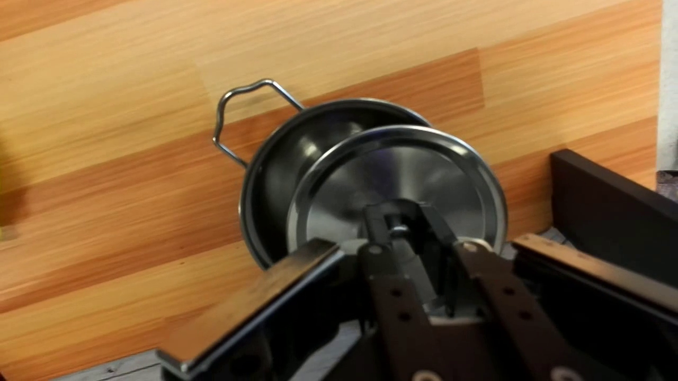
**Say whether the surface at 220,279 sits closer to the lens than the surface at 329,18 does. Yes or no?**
No

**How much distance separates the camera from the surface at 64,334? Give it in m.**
0.220m

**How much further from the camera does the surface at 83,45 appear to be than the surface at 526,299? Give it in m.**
0.073m

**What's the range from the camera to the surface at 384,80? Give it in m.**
0.182m

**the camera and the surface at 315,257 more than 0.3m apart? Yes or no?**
No

